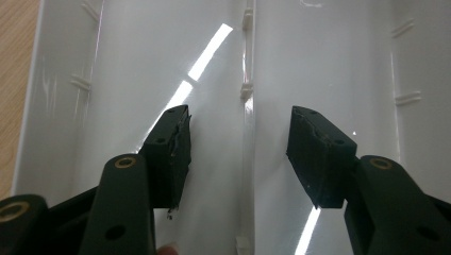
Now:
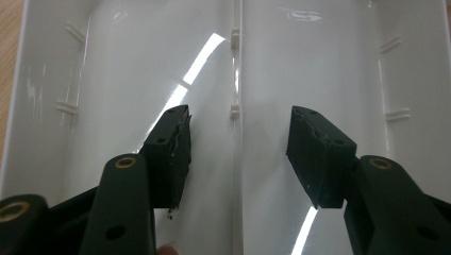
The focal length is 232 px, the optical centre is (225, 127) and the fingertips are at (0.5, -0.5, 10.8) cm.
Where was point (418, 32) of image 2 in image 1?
[433, 15]
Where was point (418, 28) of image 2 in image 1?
[433, 10]
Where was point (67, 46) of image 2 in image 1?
[82, 24]
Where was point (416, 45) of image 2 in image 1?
[430, 28]
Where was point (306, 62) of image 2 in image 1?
[316, 50]
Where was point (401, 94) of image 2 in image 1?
[412, 79]
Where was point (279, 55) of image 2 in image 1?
[288, 45]
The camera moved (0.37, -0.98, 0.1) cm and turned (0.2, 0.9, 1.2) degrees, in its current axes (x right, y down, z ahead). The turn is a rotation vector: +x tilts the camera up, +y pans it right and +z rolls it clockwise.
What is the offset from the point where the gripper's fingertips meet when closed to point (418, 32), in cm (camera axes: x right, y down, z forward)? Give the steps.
Match in image 1: (433, 15)
Lens distortion: small
With the camera's turn undone = (433, 15) rotated by (-0.2, -0.9, -1.2) degrees = (424, 13)
Disparity in y = 13 - 32 = -19 px
Pixels from centre = 13 - 127 = -114 px
Depth = (focal length * move down - pixels from centre * move ahead) / disparity = (232 * (-0.98) - (-114) * 0.1) / (-19) = (-227.36 - (-11.4)) / (-19) = -215.96 / (-19) = 11.4 cm
Right of the camera = (x - centre x) * depth / focal length = (418 - 225) * 11.4 / 232 = 9.5 cm
Down from the camera = (y - centre y) * depth / focal length = (32 - 127) * 11.4 / 232 = -4.7 cm
Offset = (right, down, depth) - fingertips = (9.5, -4.7, 11.4) - (0.5, -0.5, 10.8) = (9.0, -4.2, 0.6) cm
If I closed now, would that point be between the fingertips? no
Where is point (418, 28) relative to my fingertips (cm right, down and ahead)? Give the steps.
Match in image 1: (433, 10)
Lens distortion: small
With the camera's turn undone = (433, 10) rotated by (-0.2, -0.9, -1.2) degrees = (424, 8)
Disparity in y = 8 - 28 = -20 px
Pixels from centre = 8 - 127 = -119 px
Depth = (focal length * move down - pixels from centre * move ahead) / disparity = (232 * (-0.98) - (-119) * 0.1) / (-20) = (-227.36 - (-11.9)) / (-20) = -215.46 / (-20) = 10.8 cm
Right of the camera = (x - centre x) * depth / focal length = (418 - 225) * 10.8 / 232 = 9.0 cm
Down from the camera = (y - centre y) * depth / focal length = (28 - 127) * 10.8 / 232 = -4.6 cm
Offset = (right, down, depth) - fingertips = (9.0, -4.6, 10.8) - (0.5, -0.5, 10.8) = (8.5, -4.1, 0.0) cm
If I closed now, would that point be between the fingertips? no
